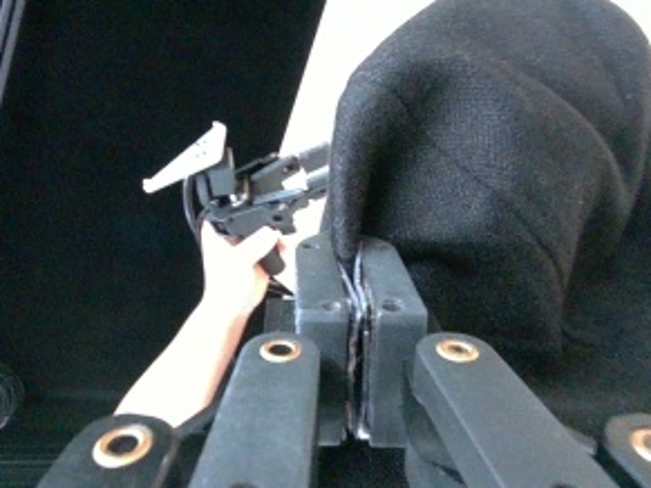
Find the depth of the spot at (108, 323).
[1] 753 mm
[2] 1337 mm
2
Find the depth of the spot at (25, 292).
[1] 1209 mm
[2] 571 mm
1
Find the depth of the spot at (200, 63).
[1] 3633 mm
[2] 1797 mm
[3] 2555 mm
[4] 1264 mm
4
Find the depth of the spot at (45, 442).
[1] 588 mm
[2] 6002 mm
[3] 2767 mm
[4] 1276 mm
4
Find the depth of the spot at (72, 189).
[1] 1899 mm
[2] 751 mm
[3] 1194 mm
3
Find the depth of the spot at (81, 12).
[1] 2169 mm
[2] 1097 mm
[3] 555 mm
2
